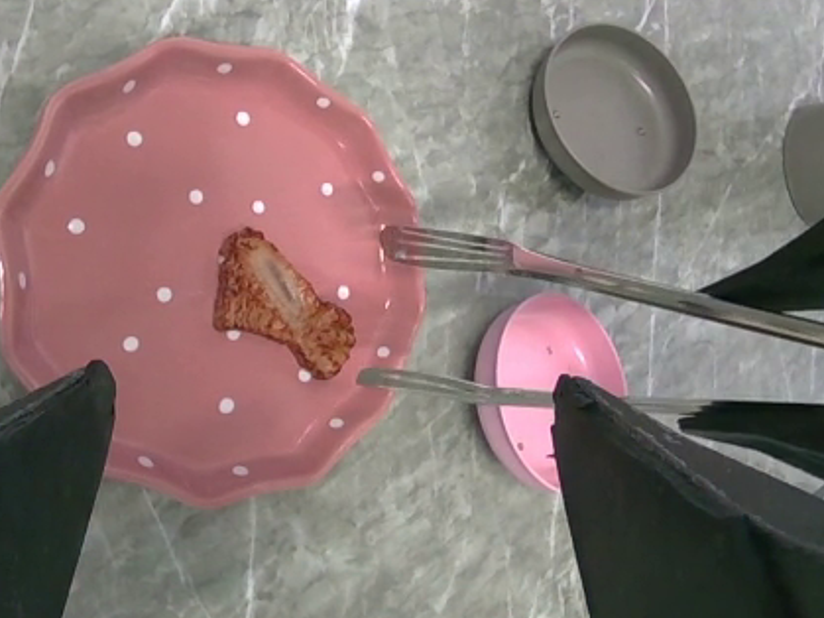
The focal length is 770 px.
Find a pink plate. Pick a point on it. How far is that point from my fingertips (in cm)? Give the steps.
Where the fingertips would meet: pixel (330, 389), depth ≈ 14.9 cm
Pink plate: pixel (199, 140), depth ≈ 33.5 cm
Ahead = object depth - fingertip depth = 33.5 - 14.9 = 18.6 cm
Right of the fingertips ≈ -6.4 cm
Down from the fingertips ≈ -8.6 cm
Straight-line distance = sqrt(ahead^2 + right^2 + down^2) = sqrt(18.6^2 + (-6.4)^2 + (-8.6)^2) = 21.5 cm
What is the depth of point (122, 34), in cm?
32.7
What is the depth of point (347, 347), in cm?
36.4
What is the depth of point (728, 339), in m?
0.568
